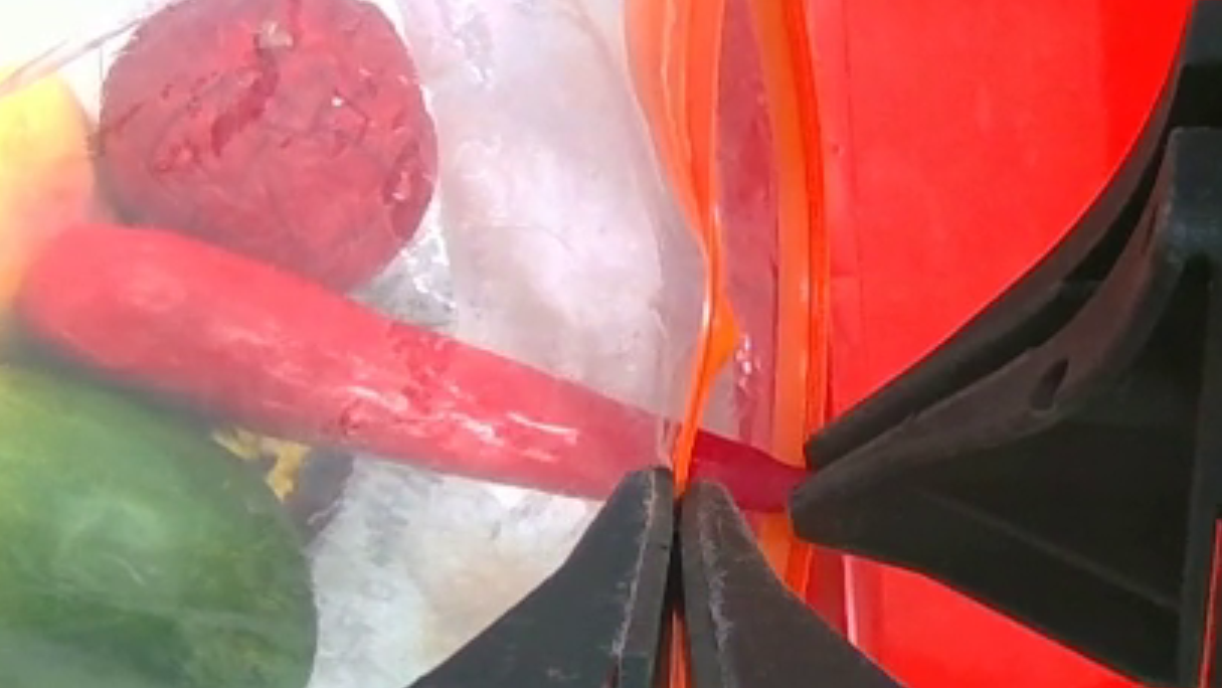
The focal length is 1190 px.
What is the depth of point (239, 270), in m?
0.216
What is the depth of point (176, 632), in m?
0.194
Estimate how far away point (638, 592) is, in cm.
10.2
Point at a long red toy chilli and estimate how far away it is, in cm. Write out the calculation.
Location: (197, 321)
Edge pixels: (313, 442), (364, 310)
Apparent span = √((364 − 313)² + (442 − 310)²) = 142 px
Actual span ≈ 2.7 cm
Depth = focal length × actual span ÷ apparent span = 1190 × 2.7 ÷ 142 = 22.6 cm
